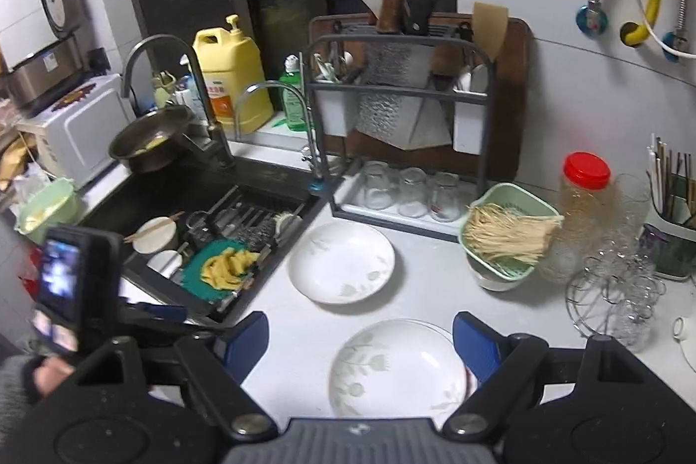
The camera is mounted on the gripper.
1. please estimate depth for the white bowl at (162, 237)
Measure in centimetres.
~98.1 cm
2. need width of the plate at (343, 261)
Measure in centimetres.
~18.1 cm
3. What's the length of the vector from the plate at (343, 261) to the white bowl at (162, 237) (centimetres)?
~63.9 cm
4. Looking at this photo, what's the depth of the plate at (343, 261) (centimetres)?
~66.6 cm
